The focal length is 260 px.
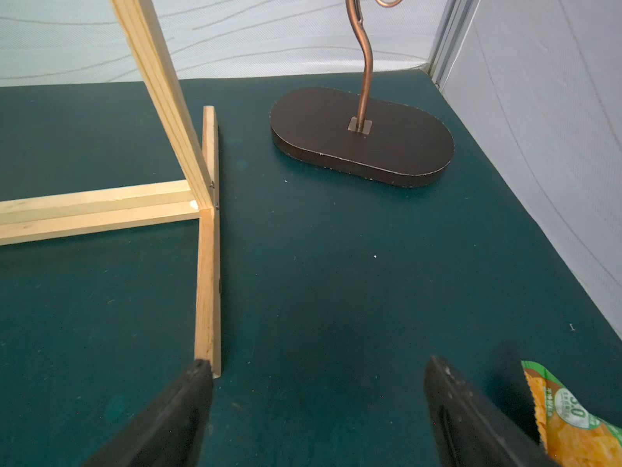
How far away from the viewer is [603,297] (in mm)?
265

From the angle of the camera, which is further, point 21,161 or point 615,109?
point 21,161

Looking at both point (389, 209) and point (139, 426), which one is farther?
point (389, 209)

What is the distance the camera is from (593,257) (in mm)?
272

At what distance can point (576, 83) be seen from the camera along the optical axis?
275 mm

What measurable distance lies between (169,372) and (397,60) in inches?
19.64

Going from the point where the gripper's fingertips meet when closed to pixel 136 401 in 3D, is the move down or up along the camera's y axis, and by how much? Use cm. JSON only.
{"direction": "down", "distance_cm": 5.8}

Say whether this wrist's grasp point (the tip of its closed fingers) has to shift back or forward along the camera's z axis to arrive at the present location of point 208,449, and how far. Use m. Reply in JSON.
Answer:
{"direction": "forward", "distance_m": 0.073}

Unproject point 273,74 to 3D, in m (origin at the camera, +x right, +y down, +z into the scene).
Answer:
(-0.060, -0.242, 0.422)

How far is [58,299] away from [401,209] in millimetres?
320

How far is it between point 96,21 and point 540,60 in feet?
1.876

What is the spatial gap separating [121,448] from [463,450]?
0.277 feet

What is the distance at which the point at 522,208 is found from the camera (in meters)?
0.298

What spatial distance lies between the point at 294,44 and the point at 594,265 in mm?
459

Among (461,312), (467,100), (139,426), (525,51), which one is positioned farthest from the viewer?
(467,100)

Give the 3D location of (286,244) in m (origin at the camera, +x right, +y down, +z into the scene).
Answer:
(-0.023, 0.010, 0.251)

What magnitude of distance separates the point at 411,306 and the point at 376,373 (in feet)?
0.204

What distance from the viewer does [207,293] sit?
0.198 metres

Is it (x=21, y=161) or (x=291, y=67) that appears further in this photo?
(x=291, y=67)

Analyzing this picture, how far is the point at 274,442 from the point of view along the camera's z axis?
0.173 metres

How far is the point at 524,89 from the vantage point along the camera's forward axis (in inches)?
12.91

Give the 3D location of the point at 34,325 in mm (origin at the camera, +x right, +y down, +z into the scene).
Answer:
(-212, 66, 202)

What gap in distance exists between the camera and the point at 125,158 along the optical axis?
11.86 inches

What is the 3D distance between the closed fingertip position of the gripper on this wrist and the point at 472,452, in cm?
5.0

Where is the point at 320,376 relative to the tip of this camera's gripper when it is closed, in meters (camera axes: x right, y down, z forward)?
(0.006, 0.049, 0.099)

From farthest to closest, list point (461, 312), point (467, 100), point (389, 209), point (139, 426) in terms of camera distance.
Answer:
point (467, 100)
point (389, 209)
point (461, 312)
point (139, 426)

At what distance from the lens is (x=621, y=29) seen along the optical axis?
0.236 meters
